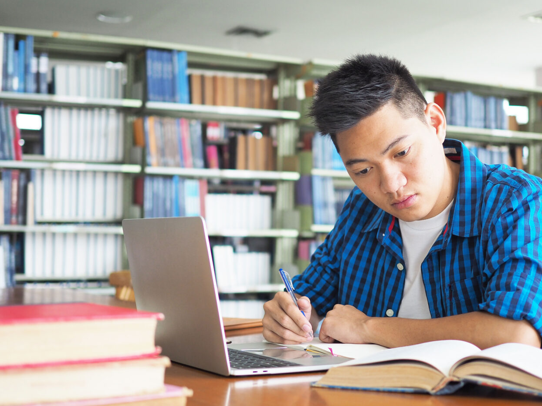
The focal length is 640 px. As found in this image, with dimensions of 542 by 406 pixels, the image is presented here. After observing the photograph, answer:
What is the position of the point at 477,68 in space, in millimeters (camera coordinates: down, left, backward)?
(-1444, -2206, -6777)

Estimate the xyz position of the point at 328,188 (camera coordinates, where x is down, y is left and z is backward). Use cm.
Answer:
(-10, -37, -418)

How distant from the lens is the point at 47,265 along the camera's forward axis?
3.72m

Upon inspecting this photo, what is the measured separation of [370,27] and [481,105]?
4.07 ft

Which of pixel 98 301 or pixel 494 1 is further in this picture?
pixel 494 1

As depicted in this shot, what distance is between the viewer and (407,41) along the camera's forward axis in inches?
229

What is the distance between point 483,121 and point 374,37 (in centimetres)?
144

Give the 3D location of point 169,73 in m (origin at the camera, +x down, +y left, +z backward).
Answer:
(-0.77, 0.61, -3.85)

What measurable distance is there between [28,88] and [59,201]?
2.16 ft

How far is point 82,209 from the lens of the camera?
3.77 metres

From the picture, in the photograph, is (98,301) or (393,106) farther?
(98,301)

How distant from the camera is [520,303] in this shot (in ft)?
3.30

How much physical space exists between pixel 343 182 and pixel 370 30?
5.85 ft

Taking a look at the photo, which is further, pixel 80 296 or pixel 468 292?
pixel 80 296

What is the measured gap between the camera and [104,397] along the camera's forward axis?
520mm

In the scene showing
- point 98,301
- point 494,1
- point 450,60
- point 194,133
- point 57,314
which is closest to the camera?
point 57,314

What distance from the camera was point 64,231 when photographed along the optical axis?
11.9ft

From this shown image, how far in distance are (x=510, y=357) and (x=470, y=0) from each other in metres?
4.47

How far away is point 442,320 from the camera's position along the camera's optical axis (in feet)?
3.49

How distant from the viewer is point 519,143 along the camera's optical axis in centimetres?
499

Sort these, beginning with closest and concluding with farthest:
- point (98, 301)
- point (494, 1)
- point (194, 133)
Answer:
point (98, 301) < point (194, 133) < point (494, 1)

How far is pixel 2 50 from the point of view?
3557 mm

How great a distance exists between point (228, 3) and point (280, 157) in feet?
4.91
